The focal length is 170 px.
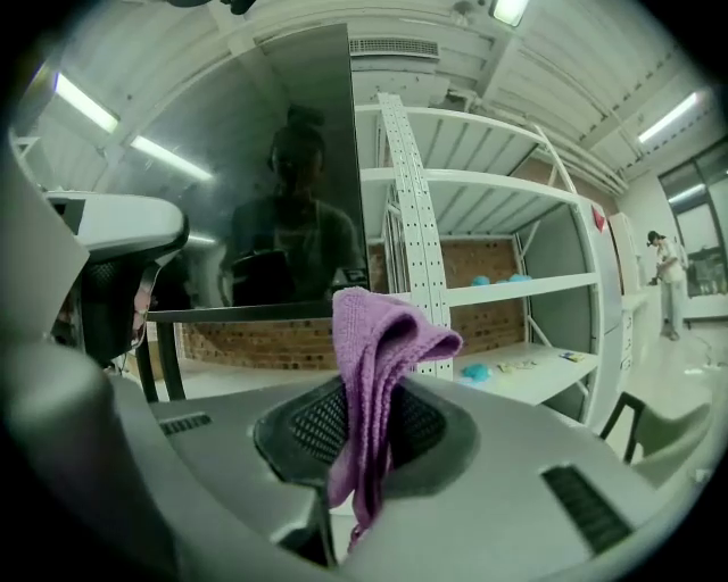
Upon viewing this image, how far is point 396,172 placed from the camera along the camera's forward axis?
0.475 metres

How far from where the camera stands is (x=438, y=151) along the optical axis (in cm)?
85.0

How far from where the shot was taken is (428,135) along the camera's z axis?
0.731 meters

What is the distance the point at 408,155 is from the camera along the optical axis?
1.575 feet

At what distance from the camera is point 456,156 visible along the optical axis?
87.5cm

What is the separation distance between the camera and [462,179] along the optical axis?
1.710ft

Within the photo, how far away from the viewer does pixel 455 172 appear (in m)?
0.519

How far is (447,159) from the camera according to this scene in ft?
2.991
